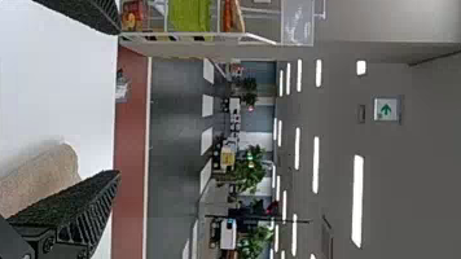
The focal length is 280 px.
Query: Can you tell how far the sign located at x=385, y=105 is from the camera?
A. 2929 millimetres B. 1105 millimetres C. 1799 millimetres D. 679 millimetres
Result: A.
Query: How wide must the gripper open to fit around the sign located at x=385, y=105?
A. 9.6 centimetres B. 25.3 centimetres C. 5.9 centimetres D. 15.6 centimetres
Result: B.
